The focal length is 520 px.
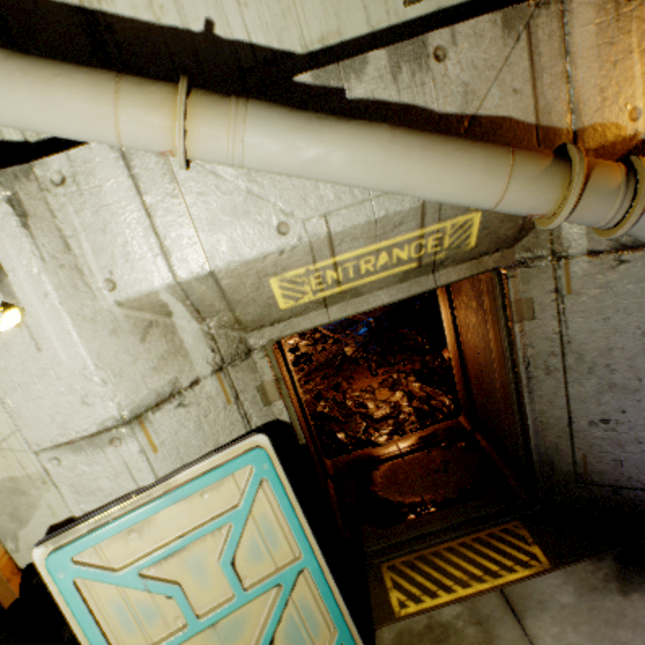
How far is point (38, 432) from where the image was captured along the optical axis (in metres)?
3.29

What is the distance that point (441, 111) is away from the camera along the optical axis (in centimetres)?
320

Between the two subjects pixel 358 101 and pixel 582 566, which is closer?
pixel 358 101

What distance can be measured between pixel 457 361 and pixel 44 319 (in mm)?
4394

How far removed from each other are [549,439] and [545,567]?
1.10 metres

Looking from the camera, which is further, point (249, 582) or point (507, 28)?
point (249, 582)

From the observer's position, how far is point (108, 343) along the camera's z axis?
10.8 ft

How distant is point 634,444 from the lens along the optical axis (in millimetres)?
4130

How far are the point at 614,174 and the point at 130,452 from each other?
339 centimetres

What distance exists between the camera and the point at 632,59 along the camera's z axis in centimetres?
325

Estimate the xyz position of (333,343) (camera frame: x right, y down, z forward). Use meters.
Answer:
(0.23, 0.48, 10.26)

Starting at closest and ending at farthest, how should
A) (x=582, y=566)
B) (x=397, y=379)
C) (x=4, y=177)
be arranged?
(x=4, y=177), (x=582, y=566), (x=397, y=379)

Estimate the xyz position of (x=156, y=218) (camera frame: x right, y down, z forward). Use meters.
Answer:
(-0.97, -0.58, 3.17)

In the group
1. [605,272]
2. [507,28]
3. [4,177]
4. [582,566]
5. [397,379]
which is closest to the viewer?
[4,177]

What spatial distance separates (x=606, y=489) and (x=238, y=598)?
330cm

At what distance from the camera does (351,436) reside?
6.78 metres

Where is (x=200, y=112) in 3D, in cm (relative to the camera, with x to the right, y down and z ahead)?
(-60, -101, 277)

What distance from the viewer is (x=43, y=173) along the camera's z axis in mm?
3042

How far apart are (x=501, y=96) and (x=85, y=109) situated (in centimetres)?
226

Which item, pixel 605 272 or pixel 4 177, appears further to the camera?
pixel 605 272

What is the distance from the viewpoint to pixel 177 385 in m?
3.60

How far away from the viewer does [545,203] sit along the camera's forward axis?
3.04 meters

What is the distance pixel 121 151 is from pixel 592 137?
109 inches
